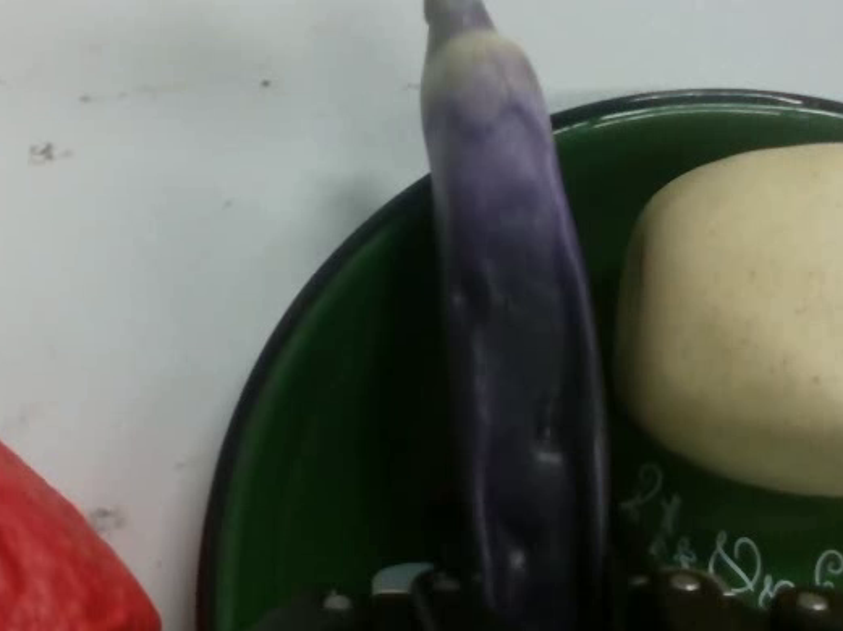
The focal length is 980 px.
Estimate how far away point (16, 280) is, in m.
0.246
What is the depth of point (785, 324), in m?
0.173
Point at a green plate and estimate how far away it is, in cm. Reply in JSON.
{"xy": [319, 473], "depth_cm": 21.2}
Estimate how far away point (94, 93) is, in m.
0.261
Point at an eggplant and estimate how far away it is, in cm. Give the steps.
Location: (515, 392)
Edges: (449, 346), (594, 330)
Span in pixels = sqrt((594 - 449)^2 + (346 - 330)^2) = 146 px
True span: about 2.4 cm
Distance = focal length * true span / span in pixels = 980 * 2.4 / 146 = 16.1 cm
